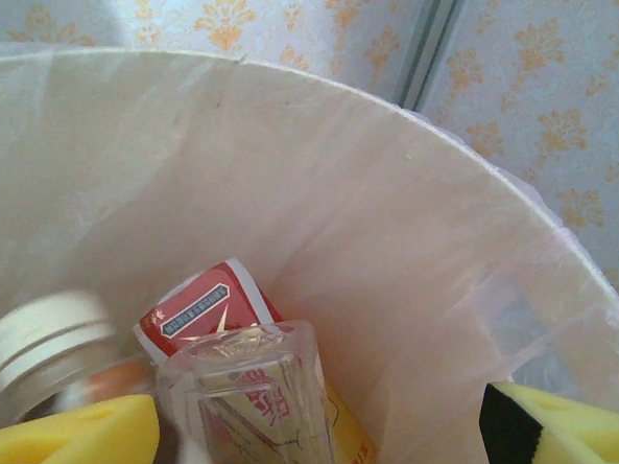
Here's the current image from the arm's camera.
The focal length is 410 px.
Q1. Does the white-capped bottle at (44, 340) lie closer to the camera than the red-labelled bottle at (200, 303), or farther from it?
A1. closer

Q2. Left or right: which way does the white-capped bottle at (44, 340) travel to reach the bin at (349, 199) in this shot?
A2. right

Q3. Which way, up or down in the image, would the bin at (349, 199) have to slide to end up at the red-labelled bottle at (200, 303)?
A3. down

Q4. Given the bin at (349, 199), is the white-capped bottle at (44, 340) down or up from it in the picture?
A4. down

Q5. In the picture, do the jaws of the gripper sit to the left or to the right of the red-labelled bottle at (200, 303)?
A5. right

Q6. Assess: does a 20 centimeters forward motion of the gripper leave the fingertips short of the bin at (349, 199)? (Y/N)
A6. N

